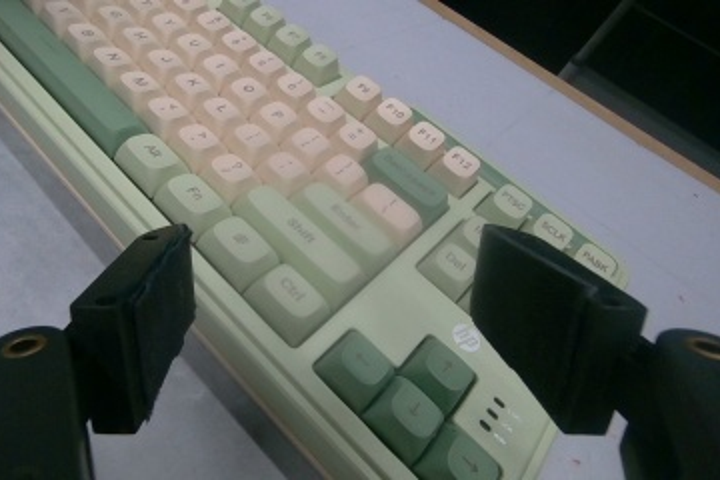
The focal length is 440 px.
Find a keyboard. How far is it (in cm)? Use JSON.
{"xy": [199, 117], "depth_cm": 17.5}
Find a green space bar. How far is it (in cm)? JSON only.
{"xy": [77, 89], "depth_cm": 16.3}
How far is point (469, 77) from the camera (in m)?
0.339
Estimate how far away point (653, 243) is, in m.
0.266
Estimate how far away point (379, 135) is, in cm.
19.7
